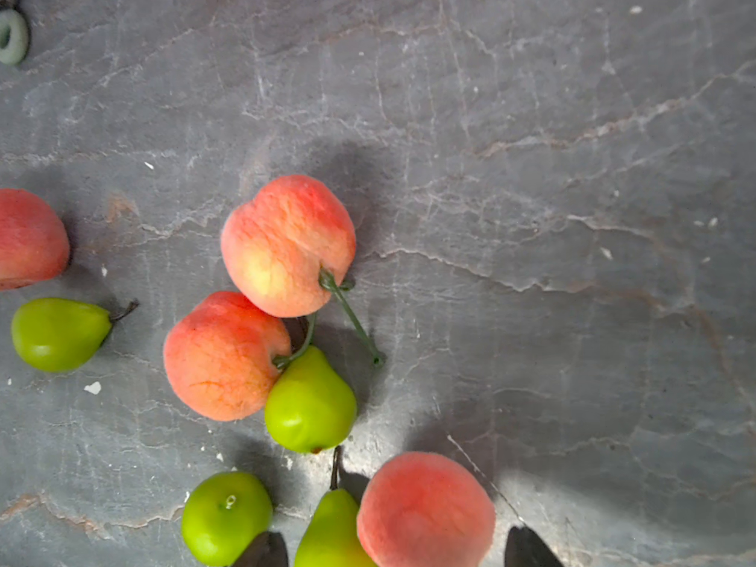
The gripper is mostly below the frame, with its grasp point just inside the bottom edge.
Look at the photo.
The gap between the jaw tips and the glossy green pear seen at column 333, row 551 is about 49 millimetres.
